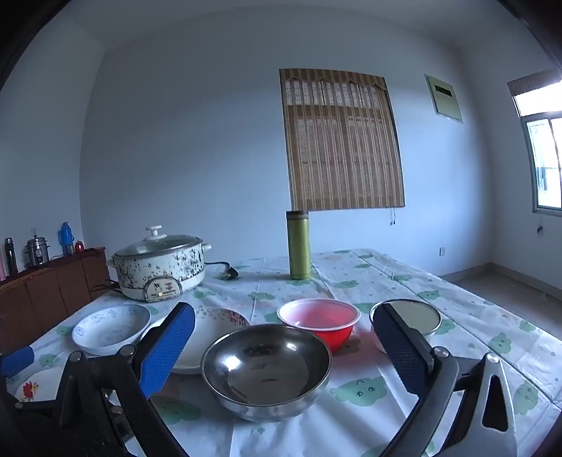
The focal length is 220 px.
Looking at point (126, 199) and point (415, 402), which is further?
point (126, 199)

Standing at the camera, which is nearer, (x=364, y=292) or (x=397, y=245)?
(x=364, y=292)

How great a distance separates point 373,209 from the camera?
1958 millimetres

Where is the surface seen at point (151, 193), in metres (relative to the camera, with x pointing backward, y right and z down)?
(-1.824, -1.304, -0.481)

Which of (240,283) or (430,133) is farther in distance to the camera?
(430,133)

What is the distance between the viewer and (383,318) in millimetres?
90

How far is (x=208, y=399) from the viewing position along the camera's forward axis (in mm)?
187

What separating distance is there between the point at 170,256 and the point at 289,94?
1.993 meters

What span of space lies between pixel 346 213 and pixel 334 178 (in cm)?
34.8

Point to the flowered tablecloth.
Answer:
(456, 298)

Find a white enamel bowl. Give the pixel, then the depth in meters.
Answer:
[415,318], 0.271 meters

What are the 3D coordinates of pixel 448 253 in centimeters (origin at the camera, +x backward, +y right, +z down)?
(-204.4, 198.2, 13.1)

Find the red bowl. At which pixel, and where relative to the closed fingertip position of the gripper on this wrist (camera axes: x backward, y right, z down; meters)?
(318, 321), offset (-0.197, 0.055, 0.090)

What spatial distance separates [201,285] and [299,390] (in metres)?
0.460

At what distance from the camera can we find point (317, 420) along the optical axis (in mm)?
156

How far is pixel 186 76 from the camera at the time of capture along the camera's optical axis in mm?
1641

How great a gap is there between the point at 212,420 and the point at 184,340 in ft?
0.487

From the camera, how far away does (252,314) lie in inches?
15.74

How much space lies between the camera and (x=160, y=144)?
69.01 inches

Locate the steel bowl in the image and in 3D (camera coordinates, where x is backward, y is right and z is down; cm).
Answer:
(266, 368), at (-22.0, -1.9, 14.7)

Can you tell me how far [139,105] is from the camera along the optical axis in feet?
5.437
